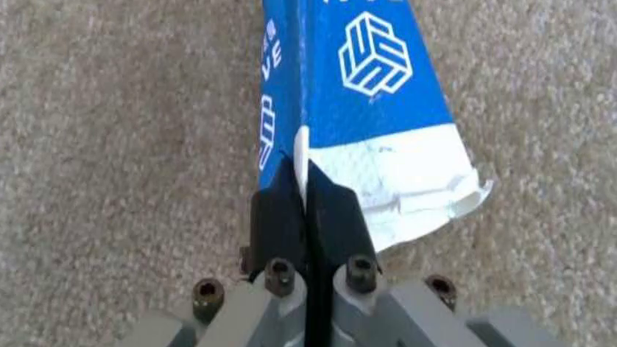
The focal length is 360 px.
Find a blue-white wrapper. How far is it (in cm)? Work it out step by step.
Pixel: (353, 102)
Endpoints: (261, 109), (422, 42)
Span in the image = sqrt((422 - 261)^2 + (109 - 42)^2) = 174 px
Actual span: about 7.4 cm
Depth = focal length * actual span / span in the image = 360 * 7.4 / 174 = 15.3 cm
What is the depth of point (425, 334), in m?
0.070
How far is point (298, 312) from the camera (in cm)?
9.0
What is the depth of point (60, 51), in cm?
20.9
